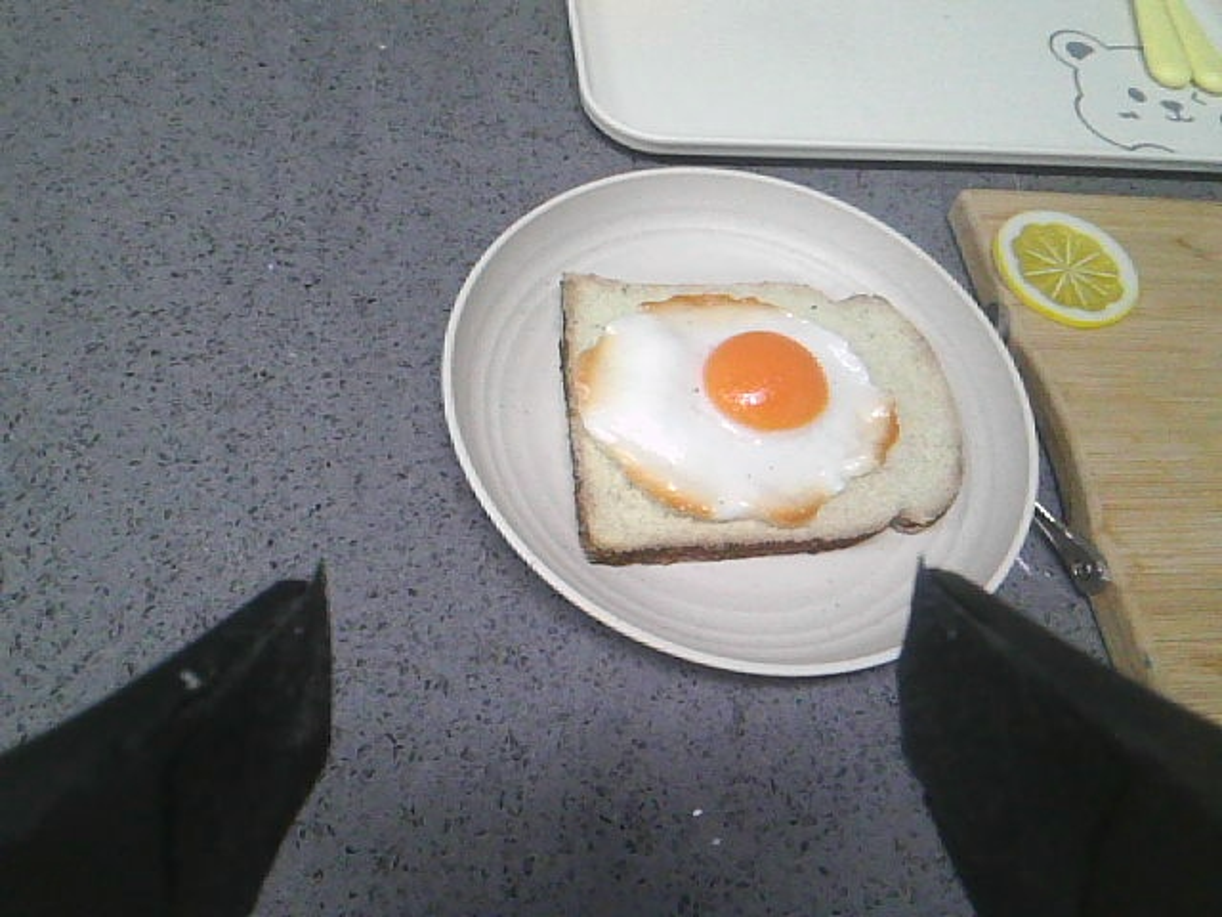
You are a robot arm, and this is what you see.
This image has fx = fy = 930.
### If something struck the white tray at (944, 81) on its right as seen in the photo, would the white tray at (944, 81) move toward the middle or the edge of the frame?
the middle

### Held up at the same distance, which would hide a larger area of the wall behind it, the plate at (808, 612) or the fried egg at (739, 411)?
the plate

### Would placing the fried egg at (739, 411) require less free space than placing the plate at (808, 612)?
yes

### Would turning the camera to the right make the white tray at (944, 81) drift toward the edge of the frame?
no

